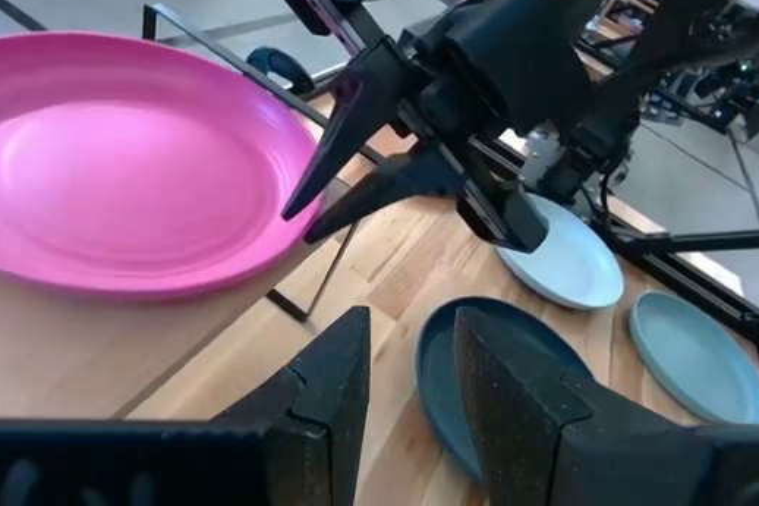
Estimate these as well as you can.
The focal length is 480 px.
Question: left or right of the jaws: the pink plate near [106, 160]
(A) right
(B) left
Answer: B

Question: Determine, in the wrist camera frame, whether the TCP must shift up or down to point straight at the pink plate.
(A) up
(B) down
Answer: A

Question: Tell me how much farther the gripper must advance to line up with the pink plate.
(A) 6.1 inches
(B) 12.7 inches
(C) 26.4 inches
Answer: A

